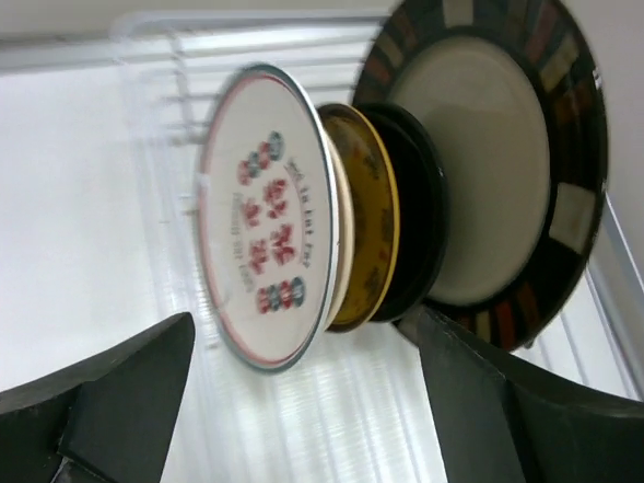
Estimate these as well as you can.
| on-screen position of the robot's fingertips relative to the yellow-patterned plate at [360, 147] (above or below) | below |
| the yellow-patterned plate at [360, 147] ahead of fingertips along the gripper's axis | 0.136 m |
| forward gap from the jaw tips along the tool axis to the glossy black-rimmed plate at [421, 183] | 0.118 m |
